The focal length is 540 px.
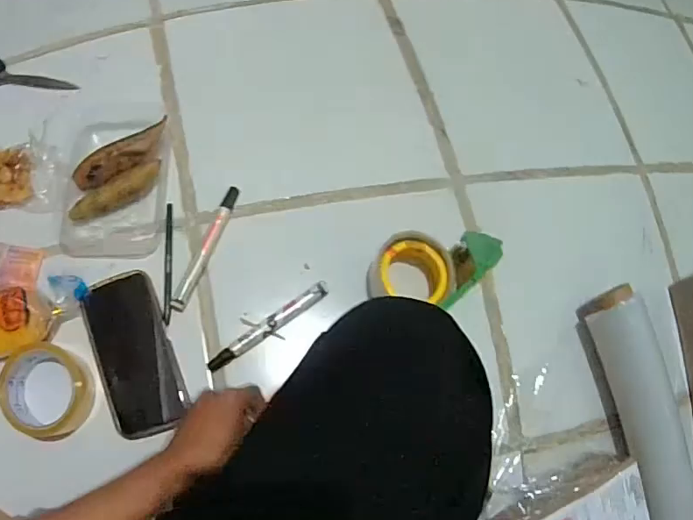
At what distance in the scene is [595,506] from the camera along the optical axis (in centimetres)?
46.0

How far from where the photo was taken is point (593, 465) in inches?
20.38

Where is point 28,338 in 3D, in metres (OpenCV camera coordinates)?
(-0.319, 0.074, 0.476)

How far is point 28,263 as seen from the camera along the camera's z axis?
1.727ft

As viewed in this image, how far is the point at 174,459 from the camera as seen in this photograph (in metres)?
0.38

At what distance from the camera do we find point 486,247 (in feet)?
1.80

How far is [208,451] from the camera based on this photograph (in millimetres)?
394

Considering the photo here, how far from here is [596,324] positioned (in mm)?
576

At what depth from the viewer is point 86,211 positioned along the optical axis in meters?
0.54

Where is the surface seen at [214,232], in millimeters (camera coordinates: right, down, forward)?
(-139, -31, 565)

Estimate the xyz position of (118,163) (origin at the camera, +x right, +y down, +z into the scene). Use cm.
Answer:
(-23.9, -11.1, 54.5)

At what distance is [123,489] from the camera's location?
0.35m
